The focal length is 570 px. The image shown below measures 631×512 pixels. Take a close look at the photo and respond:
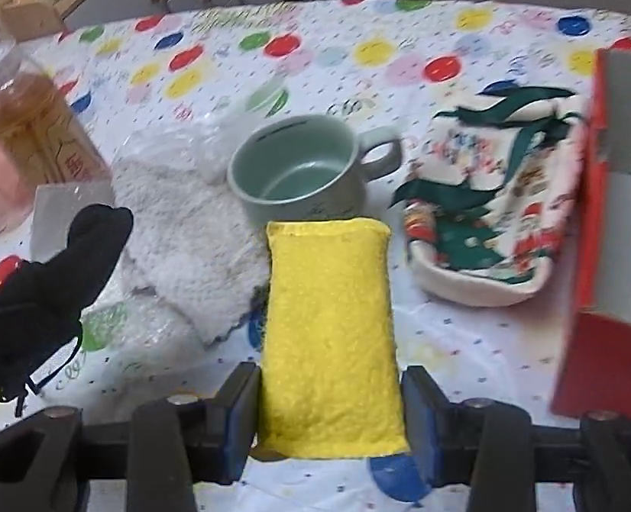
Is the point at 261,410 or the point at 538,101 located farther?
the point at 538,101

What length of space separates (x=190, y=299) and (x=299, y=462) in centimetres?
14.2

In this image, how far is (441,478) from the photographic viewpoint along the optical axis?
96mm

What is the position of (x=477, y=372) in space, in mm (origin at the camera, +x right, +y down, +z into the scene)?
(94, 68, 318)

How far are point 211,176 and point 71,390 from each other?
19.6 cm

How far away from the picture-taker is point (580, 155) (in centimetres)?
34.3

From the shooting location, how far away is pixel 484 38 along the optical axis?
0.532 meters

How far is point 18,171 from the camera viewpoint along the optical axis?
416mm

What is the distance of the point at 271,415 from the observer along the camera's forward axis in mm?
134

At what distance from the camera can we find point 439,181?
0.369 meters

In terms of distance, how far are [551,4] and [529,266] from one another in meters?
1.106

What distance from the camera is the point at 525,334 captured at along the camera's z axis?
1.067ft

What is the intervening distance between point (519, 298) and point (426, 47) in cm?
32.8

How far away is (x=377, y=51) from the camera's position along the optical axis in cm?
55.7

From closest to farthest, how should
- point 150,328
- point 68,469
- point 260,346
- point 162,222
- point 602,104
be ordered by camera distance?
point 68,469 → point 602,104 → point 260,346 → point 150,328 → point 162,222

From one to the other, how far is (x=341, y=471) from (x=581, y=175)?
23.7 cm

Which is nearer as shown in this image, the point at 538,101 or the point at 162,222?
the point at 538,101

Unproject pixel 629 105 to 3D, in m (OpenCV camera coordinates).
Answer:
(0.214, -0.102, 0.337)

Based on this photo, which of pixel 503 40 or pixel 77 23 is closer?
pixel 503 40

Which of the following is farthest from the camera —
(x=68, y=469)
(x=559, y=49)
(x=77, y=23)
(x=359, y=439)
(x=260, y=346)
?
(x=77, y=23)

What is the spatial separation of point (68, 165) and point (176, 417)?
38.5cm

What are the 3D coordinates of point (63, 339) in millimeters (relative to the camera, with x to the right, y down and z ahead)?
(-114, 38, 238)

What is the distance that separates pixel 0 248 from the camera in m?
0.512
